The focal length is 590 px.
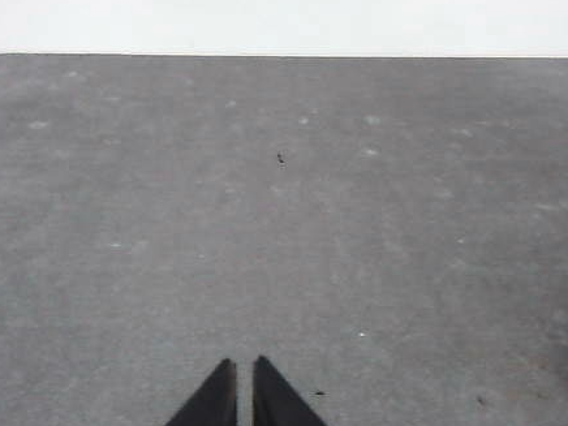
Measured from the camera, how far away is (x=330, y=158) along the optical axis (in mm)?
487

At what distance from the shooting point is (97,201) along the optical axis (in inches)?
16.01

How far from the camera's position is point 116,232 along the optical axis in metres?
0.374

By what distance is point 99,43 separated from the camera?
688 mm

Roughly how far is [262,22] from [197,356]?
19.82 inches

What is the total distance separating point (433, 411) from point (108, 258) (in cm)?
20.0

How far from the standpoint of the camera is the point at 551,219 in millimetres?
419

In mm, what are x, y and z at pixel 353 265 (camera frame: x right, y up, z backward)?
(42, -32, -359)

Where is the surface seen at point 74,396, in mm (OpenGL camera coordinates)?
(-94, -82, -258)

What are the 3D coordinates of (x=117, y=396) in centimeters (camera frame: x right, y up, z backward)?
(-7.5, -8.3, -25.9)

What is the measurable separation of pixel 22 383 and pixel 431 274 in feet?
0.756

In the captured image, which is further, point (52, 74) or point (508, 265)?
point (52, 74)

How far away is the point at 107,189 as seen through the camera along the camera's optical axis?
422mm

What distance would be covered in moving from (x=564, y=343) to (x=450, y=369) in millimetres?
67

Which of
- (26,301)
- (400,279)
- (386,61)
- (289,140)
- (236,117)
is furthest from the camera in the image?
(386,61)

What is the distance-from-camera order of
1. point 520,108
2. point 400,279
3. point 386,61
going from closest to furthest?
point 400,279
point 520,108
point 386,61

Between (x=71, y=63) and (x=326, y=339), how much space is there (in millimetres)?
507

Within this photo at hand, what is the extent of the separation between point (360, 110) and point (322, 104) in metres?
0.037

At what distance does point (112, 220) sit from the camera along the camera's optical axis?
38.6 centimetres

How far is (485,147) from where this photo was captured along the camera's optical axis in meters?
0.517

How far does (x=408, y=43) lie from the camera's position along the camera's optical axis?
0.726m

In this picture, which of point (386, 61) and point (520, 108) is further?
point (386, 61)

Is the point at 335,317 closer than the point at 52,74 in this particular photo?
Yes
